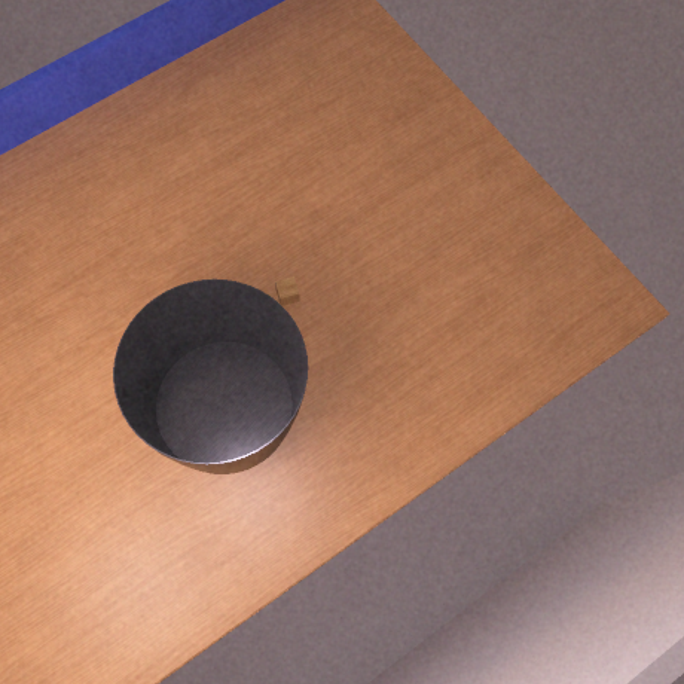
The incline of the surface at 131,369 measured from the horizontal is 84°.
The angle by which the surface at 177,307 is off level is 84°.
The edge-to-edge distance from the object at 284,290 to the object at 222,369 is 7.6 cm.
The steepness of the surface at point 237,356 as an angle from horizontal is 0°.
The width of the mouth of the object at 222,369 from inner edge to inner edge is 24.9 cm.
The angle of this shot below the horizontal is 69°.
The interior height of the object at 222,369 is 17.8 cm.
